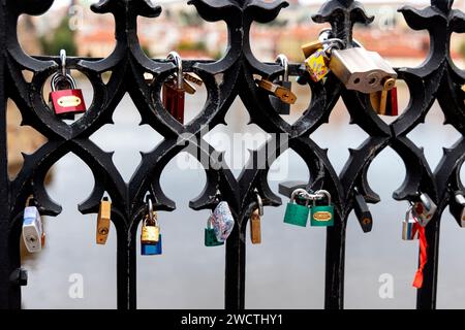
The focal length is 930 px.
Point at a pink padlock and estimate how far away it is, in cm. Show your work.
Position in the image: (66, 96)
Endpoints: (55, 74), (75, 112)
Span in the image = √((75 − 55)² + (112 − 74)²) = 43 px
True span ≈ 5.1 cm
Depth = focal length × true span / span in the image = 930 × 5.1 / 43 = 110.3 cm
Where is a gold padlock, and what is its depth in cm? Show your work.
Position in the image: (103, 221)
Endpoints: (101, 243), (105, 197)
Span in the image = √((105 − 101)² + (243 − 197)²) = 46 px
True span ≈ 5.5 cm
Depth = focal length × true span / span in the image = 930 × 5.5 / 46 = 111.2 cm
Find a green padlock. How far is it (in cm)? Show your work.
Position in the image: (297, 210)
Endpoints: (296, 225), (299, 189)
Span in the image = √((299 − 296)² + (225 − 189)²) = 36 px
True span ≈ 4.5 cm
Depth = focal length × true span / span in the image = 930 × 4.5 / 36 = 116.2 cm
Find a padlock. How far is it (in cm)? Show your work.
Position in the image: (175, 91)
Endpoints: (175, 52), (175, 118)
Span in the image = 118 − 52 = 66 px
True span ≈ 8.1 cm
Depth = focal length × true span / span in the image = 930 × 8.1 / 66 = 114.1 cm
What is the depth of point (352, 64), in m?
1.10
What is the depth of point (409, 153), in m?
1.17
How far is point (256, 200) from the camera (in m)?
1.15
